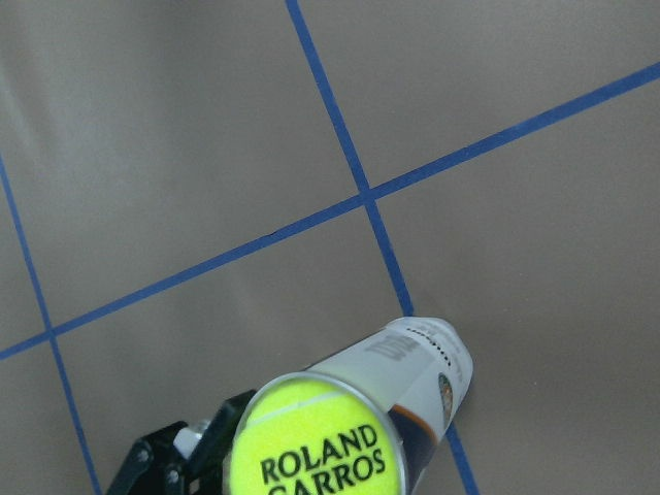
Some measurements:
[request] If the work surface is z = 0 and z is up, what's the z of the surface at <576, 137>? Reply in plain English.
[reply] Its height is 0 millimetres.
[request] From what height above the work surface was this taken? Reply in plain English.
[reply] The camera is at 378 millimetres.
